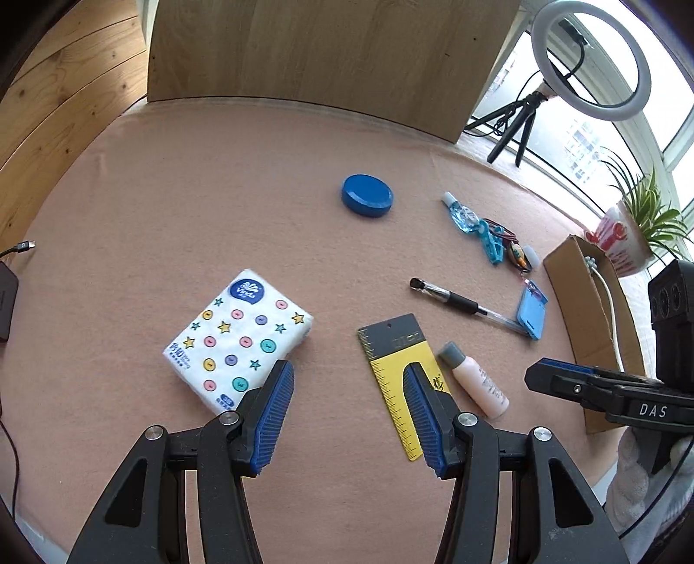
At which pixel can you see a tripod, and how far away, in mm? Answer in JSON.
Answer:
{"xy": [530, 110], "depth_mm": 330}

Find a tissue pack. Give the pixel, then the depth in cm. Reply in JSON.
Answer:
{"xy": [237, 339], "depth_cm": 13.0}

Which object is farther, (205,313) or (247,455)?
(205,313)

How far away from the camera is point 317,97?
1.076 feet

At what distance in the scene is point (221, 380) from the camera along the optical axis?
0.389 ft

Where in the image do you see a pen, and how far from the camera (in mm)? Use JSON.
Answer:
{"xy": [464, 303], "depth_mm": 213}

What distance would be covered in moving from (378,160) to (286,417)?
11.27 inches

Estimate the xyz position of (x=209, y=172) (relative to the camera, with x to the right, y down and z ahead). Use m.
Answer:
(-0.135, -0.119, 0.214)

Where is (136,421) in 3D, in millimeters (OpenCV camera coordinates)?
(-132, 78, 112)

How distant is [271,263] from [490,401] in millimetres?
193

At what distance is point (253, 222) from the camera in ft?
0.661

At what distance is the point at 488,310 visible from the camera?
218 mm

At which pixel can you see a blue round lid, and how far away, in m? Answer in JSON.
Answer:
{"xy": [367, 195], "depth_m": 0.234}

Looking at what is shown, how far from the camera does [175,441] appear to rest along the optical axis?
0.066 metres

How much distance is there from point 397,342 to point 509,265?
19.1 centimetres

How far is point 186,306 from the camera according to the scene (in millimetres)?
157

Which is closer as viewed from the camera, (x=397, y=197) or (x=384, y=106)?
(x=397, y=197)

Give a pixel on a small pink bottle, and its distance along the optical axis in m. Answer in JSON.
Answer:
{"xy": [473, 379], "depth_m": 0.173}

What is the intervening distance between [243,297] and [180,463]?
98 mm

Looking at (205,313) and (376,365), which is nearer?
(205,313)

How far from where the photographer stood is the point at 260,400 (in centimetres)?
9.0

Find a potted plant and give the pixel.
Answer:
[625,234]

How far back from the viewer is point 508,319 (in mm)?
225
